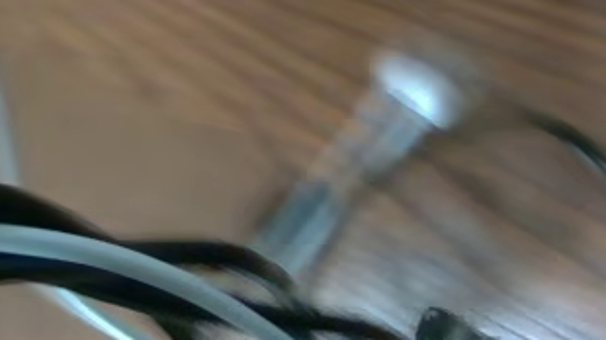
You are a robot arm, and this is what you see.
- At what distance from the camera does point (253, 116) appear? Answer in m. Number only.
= 0.274
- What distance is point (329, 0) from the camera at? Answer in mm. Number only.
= 254
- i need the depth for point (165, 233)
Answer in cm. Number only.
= 30.2
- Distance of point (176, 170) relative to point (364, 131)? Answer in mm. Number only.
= 98
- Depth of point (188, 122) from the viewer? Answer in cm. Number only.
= 29.4
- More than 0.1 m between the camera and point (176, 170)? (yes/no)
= Yes
